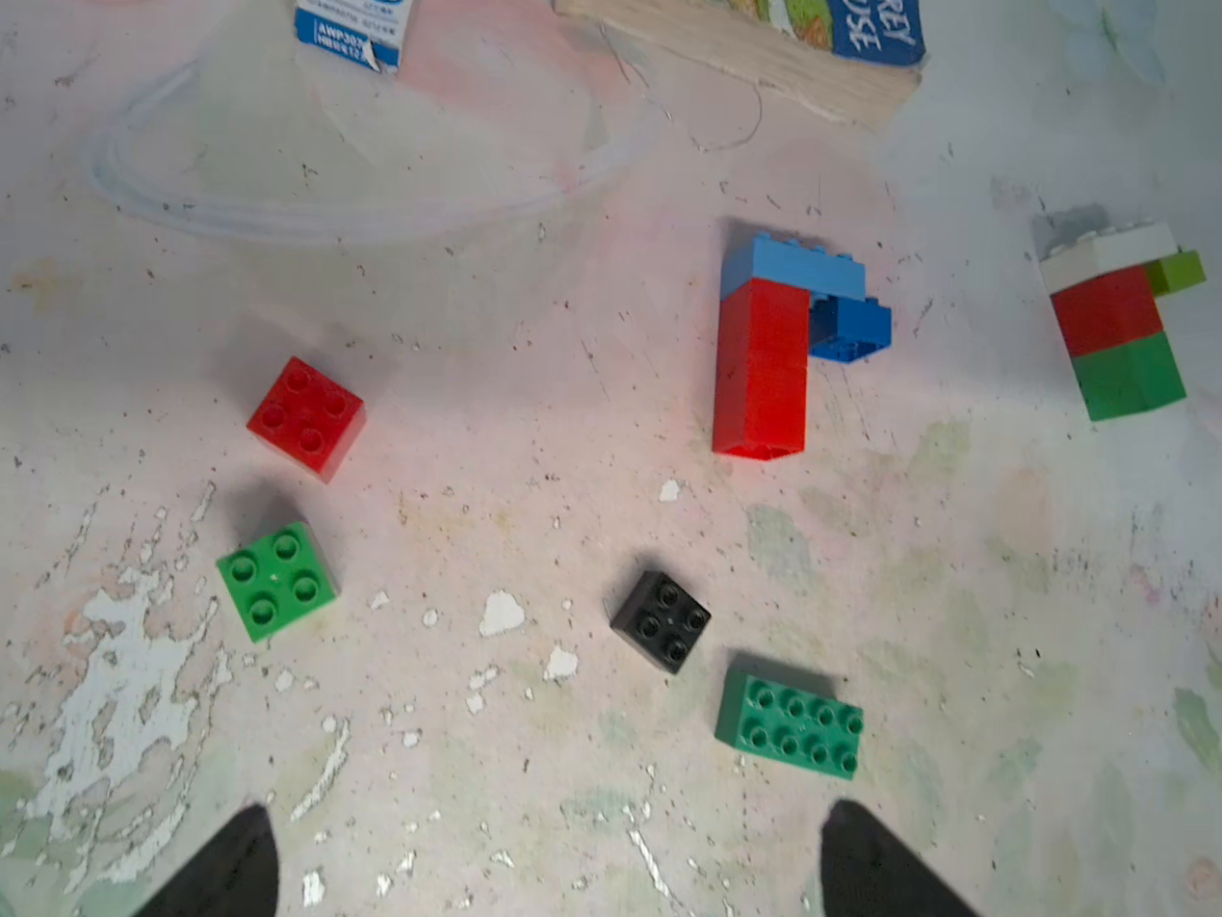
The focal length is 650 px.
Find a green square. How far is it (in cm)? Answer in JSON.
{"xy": [276, 580], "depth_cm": 23.9}
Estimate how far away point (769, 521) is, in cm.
33.1
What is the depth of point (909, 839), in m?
0.327
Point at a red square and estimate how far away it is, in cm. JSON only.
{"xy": [305, 416], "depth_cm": 24.9}
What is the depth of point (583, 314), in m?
0.322
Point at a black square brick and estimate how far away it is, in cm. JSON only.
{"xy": [662, 618], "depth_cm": 29.1}
